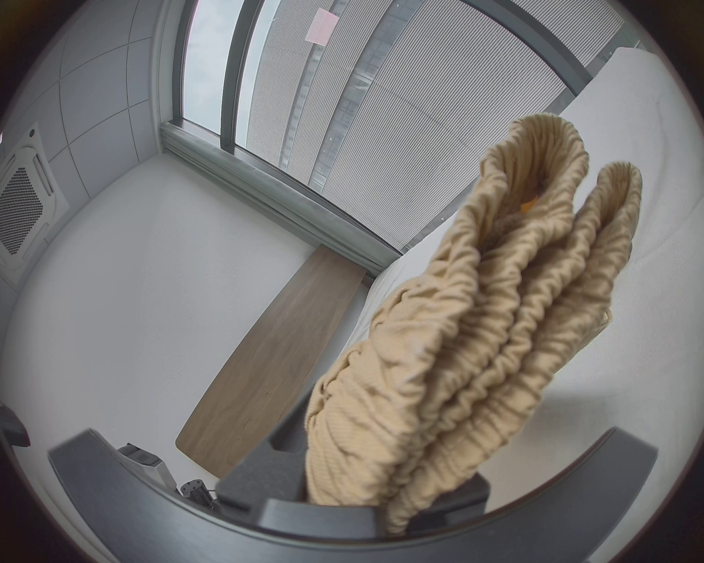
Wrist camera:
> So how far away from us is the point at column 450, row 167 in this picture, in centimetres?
78.2 centimetres.
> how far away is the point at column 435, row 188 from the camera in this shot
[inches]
34.9 inches.
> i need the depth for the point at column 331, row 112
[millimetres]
812 millimetres.
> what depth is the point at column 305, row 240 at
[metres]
1.385 metres.
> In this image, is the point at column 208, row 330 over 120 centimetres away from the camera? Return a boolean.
False
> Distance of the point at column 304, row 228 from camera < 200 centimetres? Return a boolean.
True
